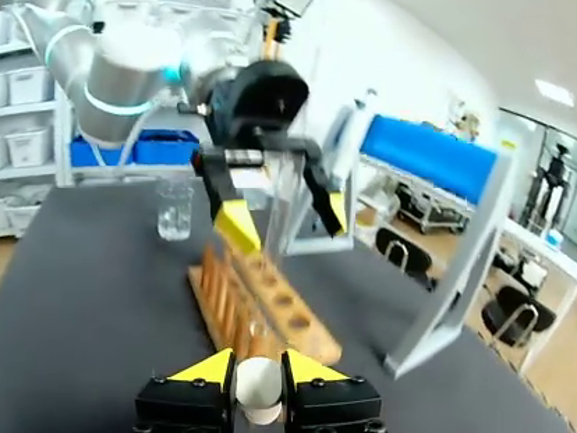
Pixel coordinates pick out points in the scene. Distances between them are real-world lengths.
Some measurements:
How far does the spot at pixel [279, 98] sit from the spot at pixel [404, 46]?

about 144.4 in

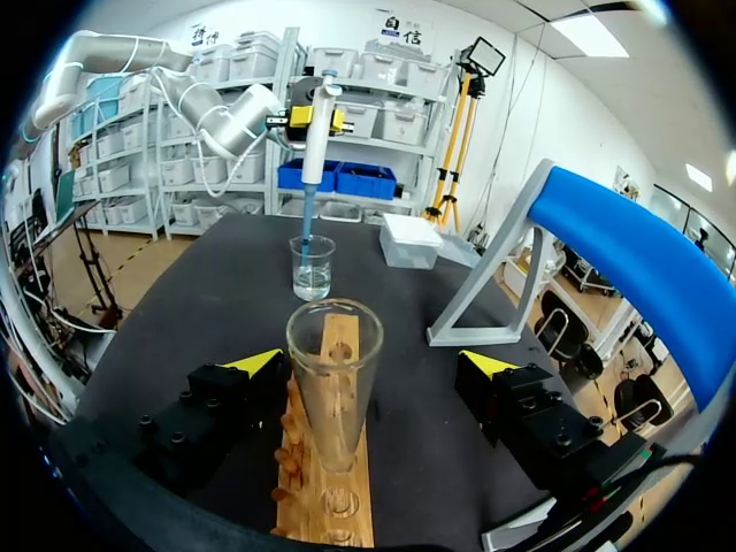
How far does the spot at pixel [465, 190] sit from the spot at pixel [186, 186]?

about 102.8 in

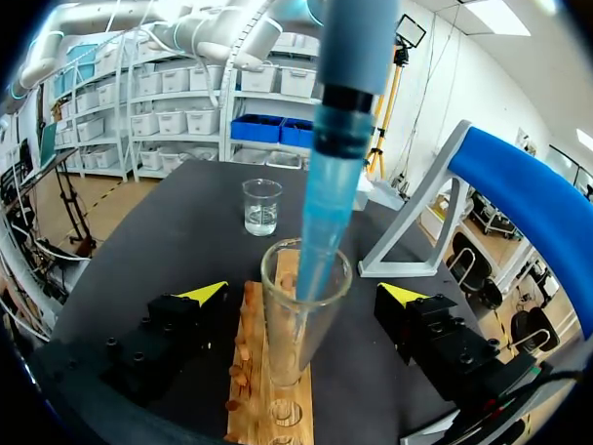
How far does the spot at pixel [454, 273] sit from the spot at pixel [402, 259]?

about 33.4 in

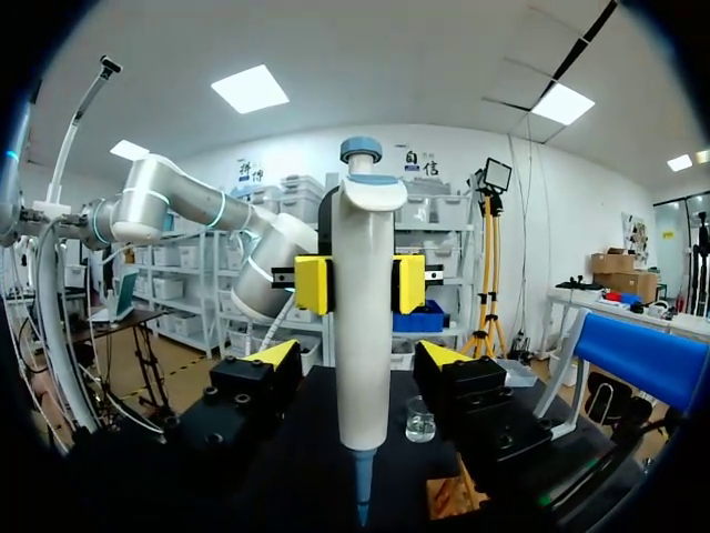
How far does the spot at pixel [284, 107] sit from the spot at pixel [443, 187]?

about 73.1 in

